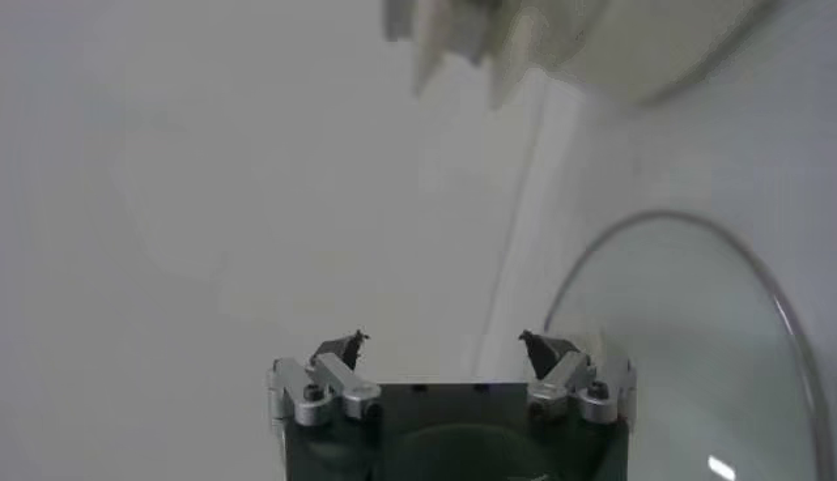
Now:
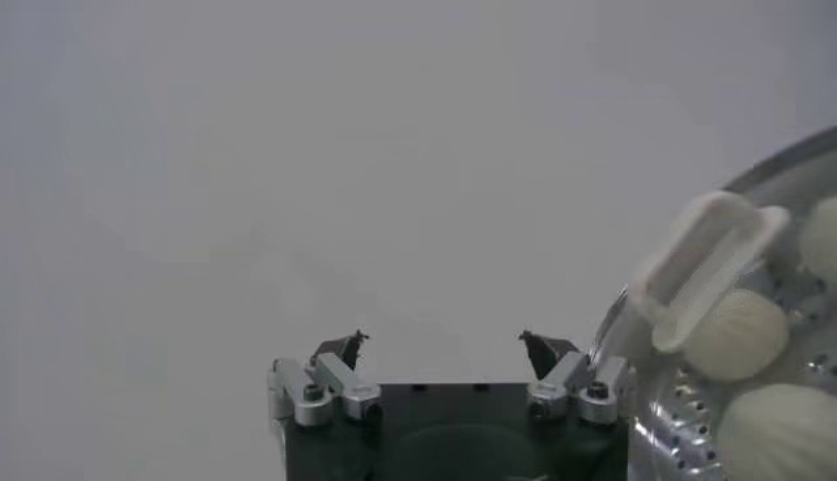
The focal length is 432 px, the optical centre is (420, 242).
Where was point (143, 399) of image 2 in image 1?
[78, 324]
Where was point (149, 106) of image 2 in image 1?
out of view
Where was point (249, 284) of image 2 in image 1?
[124, 171]
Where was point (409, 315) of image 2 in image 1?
[288, 136]
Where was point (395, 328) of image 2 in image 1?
[280, 154]
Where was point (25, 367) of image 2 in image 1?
out of view
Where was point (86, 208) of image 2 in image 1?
out of view
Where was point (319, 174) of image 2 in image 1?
[140, 37]
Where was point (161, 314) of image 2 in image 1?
[54, 236]
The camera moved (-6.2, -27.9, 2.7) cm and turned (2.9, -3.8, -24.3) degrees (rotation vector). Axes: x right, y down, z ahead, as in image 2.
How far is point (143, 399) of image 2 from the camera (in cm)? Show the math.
Same point in image 1: (78, 324)
Lens distortion: small
With the camera's turn undone = (78, 324) rotated by (-2.9, 3.8, 24.3) degrees = (113, 206)
Disparity in y = 206 - 399 = -193 px
Pixels from centre = 206 - 242 = -36 px
Depth = (focal length · move down - pixels from centre · move ahead) / disparity = (432 · (-27.9) - (-36) · 2.7) / (-193) = (-12052.8 - (-97.2)) / (-193) = -11955.6 / (-193) = 61.9 cm
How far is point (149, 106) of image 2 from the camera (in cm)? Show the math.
Same point in image 1: out of view, so can't triangulate
Estimated depth ≈ 57.7 cm
